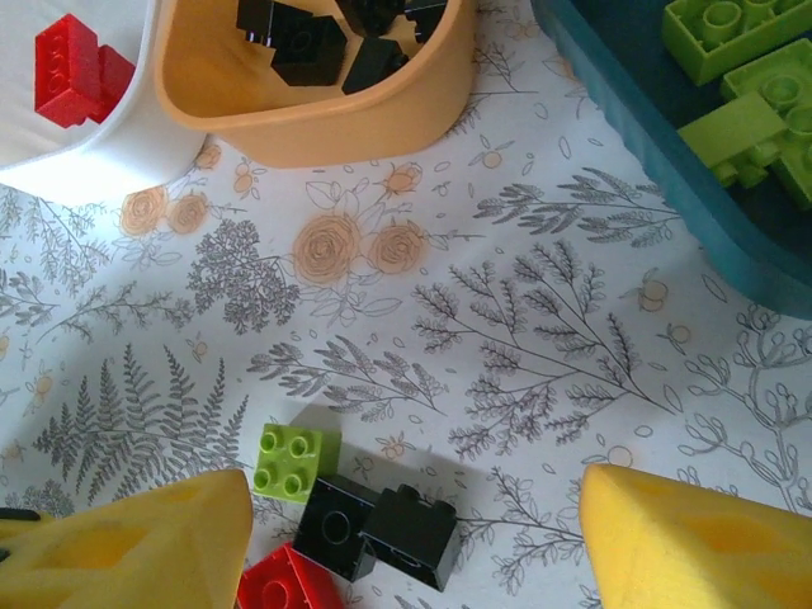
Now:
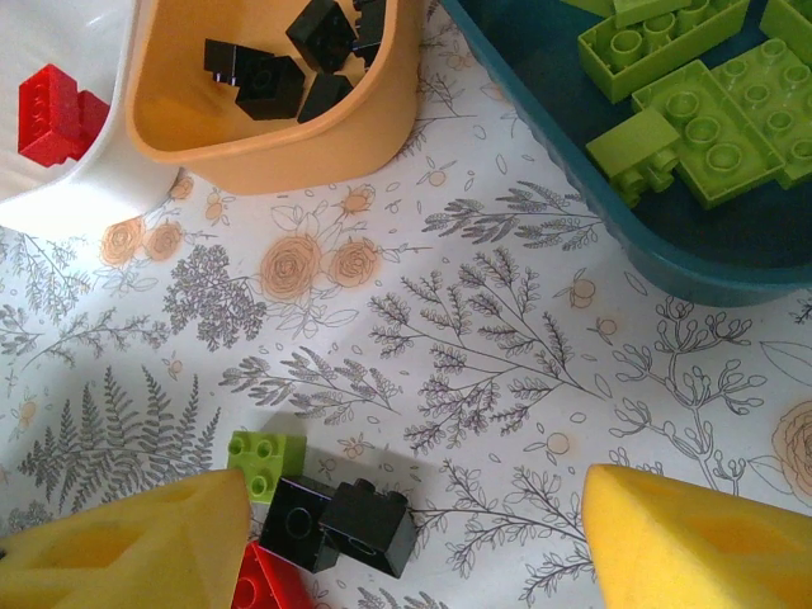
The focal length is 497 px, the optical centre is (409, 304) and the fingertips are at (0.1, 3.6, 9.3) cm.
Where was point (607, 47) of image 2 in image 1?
[696, 21]
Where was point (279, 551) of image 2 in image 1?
[314, 555]
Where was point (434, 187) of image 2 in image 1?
[488, 169]
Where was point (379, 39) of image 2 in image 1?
[440, 1]
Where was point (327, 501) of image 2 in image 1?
[370, 508]
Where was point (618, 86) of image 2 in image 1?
[709, 66]
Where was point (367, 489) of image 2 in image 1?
[412, 497]
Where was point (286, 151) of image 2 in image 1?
[330, 123]
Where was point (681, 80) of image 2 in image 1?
[783, 62]
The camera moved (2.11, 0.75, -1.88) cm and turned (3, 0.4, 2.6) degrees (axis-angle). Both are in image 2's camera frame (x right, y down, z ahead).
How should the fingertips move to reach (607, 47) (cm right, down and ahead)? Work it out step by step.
Same point in image 1: (696, 21)
Lens distortion: small
Without the rotation = (696, 21) rotated by (-3, -0.4, -2.6) degrees = (671, 43)
Shift in x = 671 − 607 = 64 px
Pixels from centre = 671 − 409 = 262 px
Depth = (focal length × move right − pixels from centre × move ahead) ÷ shift = (497 × 2.11 − 262 × (-1.88)) ÷ 64 = (1048.67 − (-492.56)) ÷ 64 = 1541.23 ÷ 64 = 24.1 cm
Right of the camera ≈ 9.7 cm
Down from the camera ≈ -12.6 cm
From the fingertips = (right, down, depth) − fingertips = (9.7, -12.6, 24.1) − (0.1, 3.6, 9.3) = (9.6, -16.2, 14.8) cm
Between the fingers? no
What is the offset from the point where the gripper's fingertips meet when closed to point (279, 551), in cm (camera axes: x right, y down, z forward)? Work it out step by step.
Same point in image 1: (314, 555)
Lens distortion: small
Without the rotation = (314, 555) rotated by (-3, -0.4, -2.6) degrees = (320, 593)
Shift in y = 593 − 551 = 42 px
Pixels from centre = 593 − 304 = 289 px
Depth = (focal length × move down − pixels from centre × move ahead) ÷ shift = (497 × 0.75 − 289 × (-1.88)) ÷ 42 = (372.75 − (-543.32)) ÷ 42 = 916.07 ÷ 42 = 21.8 cm
Right of the camera ≈ -5.8 cm
Down from the camera ≈ 11.0 cm
From the fingertips = (right, down, depth) − fingertips = (-5.8, 11.0, 21.8) − (0.1, 3.6, 9.3) = (-5.9, 7.4, 12.5) cm
Between the fingers? no
